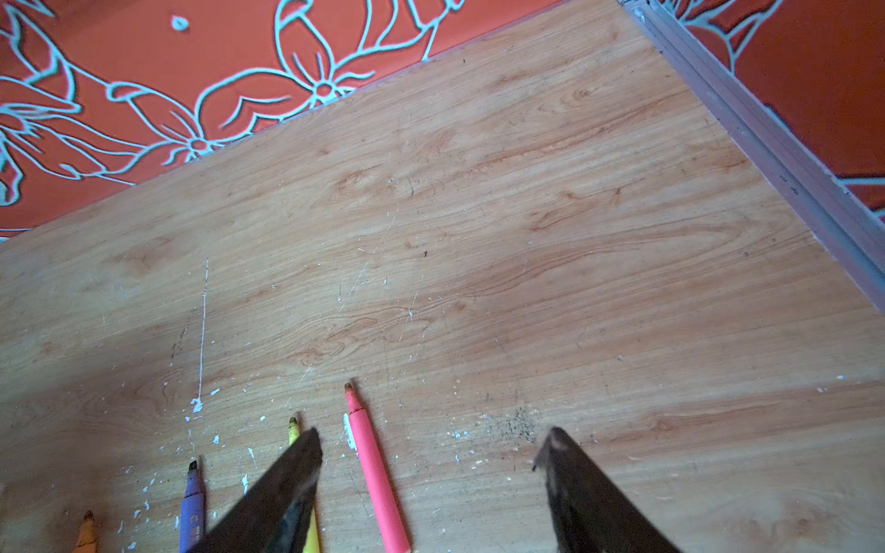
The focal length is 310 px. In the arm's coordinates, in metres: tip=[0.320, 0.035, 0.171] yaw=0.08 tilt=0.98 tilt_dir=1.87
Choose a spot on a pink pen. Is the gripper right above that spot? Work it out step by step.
Pink pen: pixel (392, 526)
Where the gripper would land: (492, 441)
Gap right in the image: about -0.071 m
Gap up in the image: about -0.047 m
Image right, in the arm's axes = (cos(yaw), sin(yaw)) = (cos(0.08), sin(0.08)) = (0.997, 0.080)
Image up, in the arm's axes = (-sin(yaw), cos(yaw)) = (-0.080, 0.997)
Move = gap right * image right + gap up * image up = -0.071 * (0.997, 0.080) + (-0.047) * (-0.080, 0.997) = (-0.067, -0.053) m
New position = tip + move = (0.320, 0.035) + (-0.067, -0.053) = (0.253, -0.018) m
Length of the move = sqrt((-0.067)^2 + (-0.053)^2) = 0.085 m
Lined up (within 0.02 m)? 0.085 >= 0.02, so no
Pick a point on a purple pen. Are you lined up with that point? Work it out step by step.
Purple pen: pixel (191, 503)
Where the gripper would land: (492, 441)
Gap right in the image: about -0.251 m
Gap up in the image: about -0.042 m
Image right, in the arm's axes = (cos(yaw), sin(yaw)) = (cos(0.08), sin(0.08)) = (0.997, 0.080)
Image up, in the arm's axes = (-sin(yaw), cos(yaw)) = (-0.080, 0.997)
Move = gap right * image right + gap up * image up = -0.251 * (0.997, 0.080) + (-0.042) * (-0.080, 0.997) = (-0.247, -0.062) m
New position = tip + move = (0.320, 0.035) + (-0.247, -0.062) = (0.073, -0.027) m
Length of the move = sqrt((-0.247)^2 + (-0.062)^2) = 0.255 m
Lined up (within 0.02 m)? 0.255 >= 0.02, so no
